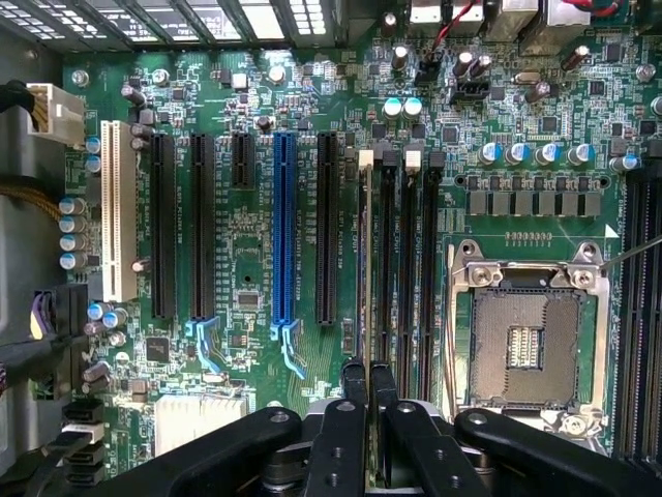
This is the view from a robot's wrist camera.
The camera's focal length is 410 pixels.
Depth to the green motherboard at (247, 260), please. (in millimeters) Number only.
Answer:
203
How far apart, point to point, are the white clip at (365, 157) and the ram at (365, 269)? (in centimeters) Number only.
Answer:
5.2
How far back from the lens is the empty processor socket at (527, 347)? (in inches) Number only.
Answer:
7.6
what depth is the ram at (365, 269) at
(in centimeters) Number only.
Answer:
19.4
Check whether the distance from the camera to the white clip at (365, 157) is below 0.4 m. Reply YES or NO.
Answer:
YES
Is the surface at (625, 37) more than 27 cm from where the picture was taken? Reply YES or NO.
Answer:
NO
